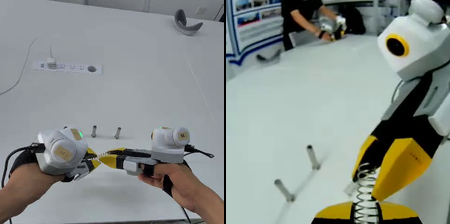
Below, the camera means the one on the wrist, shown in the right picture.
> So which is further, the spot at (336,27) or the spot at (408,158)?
the spot at (336,27)
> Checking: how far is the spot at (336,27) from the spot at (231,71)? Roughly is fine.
40 inches
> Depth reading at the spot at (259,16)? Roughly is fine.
72 inches
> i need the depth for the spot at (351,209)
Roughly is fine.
3 inches
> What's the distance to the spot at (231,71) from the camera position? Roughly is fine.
35 inches
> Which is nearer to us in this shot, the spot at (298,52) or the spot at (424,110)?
the spot at (424,110)
